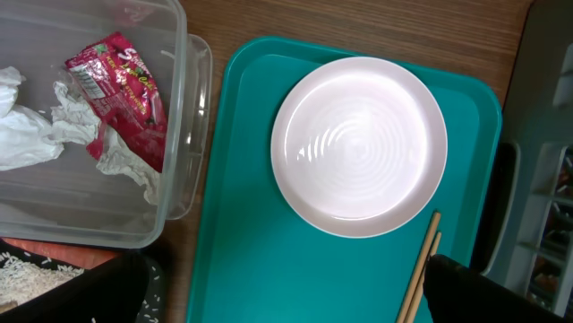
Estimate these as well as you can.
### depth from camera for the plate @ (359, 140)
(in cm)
Approx. 31.6 cm

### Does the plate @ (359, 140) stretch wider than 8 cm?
Yes

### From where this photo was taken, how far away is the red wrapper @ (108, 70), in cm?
Approx. 27.0 cm

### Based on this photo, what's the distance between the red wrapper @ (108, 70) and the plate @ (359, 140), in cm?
Approx. 25.7 cm

